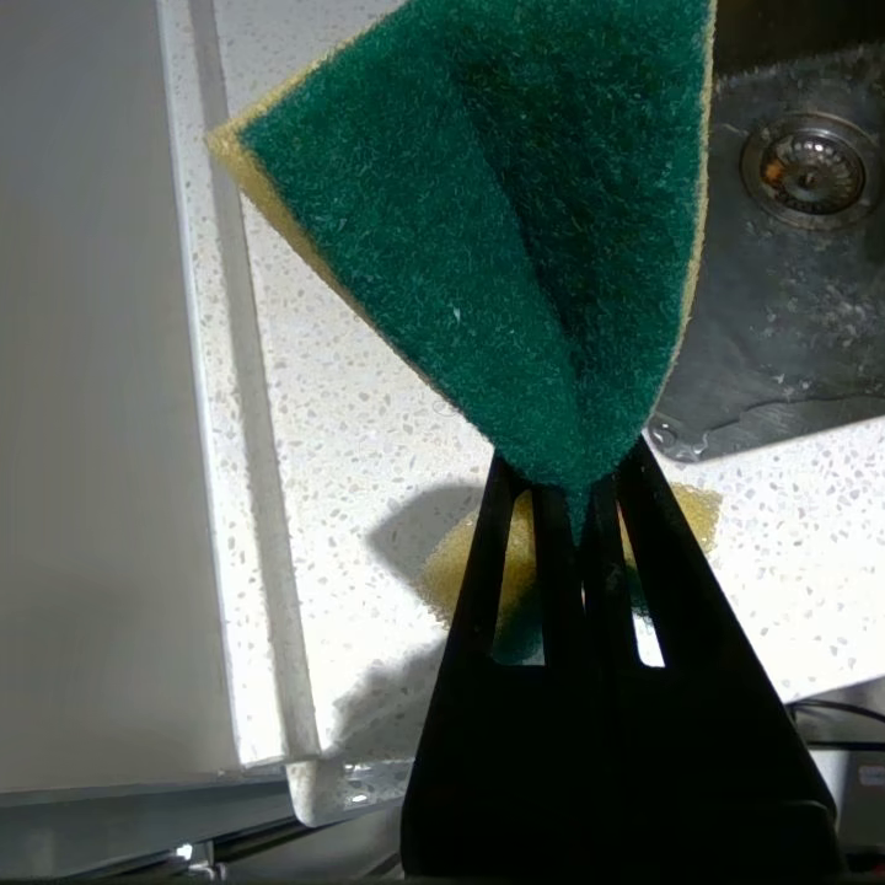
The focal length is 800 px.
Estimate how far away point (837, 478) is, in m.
0.333
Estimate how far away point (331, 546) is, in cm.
32.9
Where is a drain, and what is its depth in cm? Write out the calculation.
Position in the image: (811, 161)
Endpoints: (741, 171), (880, 171)
Span in the image = 880 - 741 = 139 px
Real span ≈ 11.4 cm
Depth = focal length × real span / span in the image = 800 × 11.4 / 139 = 65.6 cm
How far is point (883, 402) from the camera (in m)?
0.583
